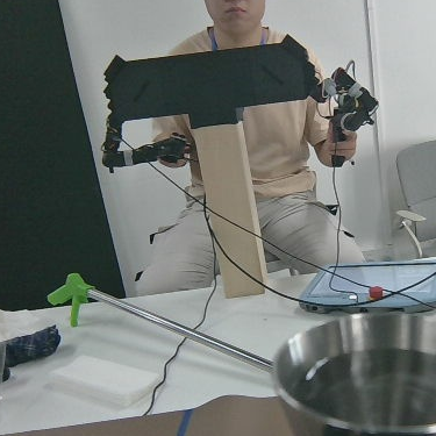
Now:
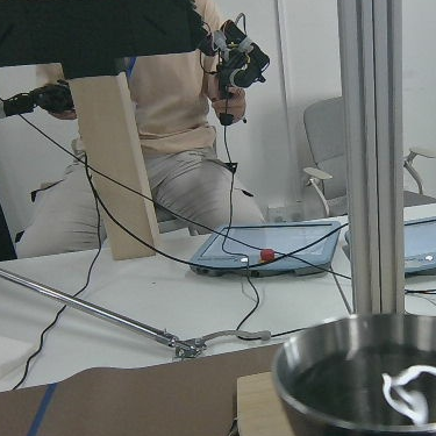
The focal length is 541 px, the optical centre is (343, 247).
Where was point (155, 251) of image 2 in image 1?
[265, 289]
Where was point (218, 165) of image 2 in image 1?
[319, 208]
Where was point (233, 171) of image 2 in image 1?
[333, 213]
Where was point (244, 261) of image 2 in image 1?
[353, 298]
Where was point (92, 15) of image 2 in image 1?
[216, 69]
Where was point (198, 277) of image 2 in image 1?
[307, 314]
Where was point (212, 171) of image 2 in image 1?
[314, 213]
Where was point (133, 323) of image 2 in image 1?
[249, 356]
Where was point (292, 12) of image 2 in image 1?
[385, 62]
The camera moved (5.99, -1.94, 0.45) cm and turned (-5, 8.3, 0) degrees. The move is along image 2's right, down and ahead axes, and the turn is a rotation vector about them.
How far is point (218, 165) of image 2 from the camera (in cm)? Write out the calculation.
Match in image 1: (319, 208)
Lens distortion: small
Without the rotation = (319, 208) rotated by (5, -8.3, 0) degrees = (239, 159)
Parallax in x = 239 - 218 = 21 px
Pixels from centre = 239 - 343 = -104 px
Depth = (focal length * move right - pixels from centre * move ahead) / parallax = (541 * 5.99 - (-104) * 0.45) / 21 = (3240.59 - (-46.8)) / 21 = 3287.39 / 21 = 156.5 cm
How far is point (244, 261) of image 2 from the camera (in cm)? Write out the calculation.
Match in image 1: (353, 298)
Lens distortion: small
Without the rotation = (353, 298) rotated by (5, -8.3, 0) degrees = (274, 251)
Parallax in x = 274 - 244 = 30 px
Pixels from centre = 274 - 343 = -69 px
Depth = (focal length * move right - pixels from centre * move ahead) / parallax = (541 * 5.99 - (-69) * 0.45) / 30 = (3240.59 - (-31.05)) / 30 = 3271.64 / 30 = 109.1 cm
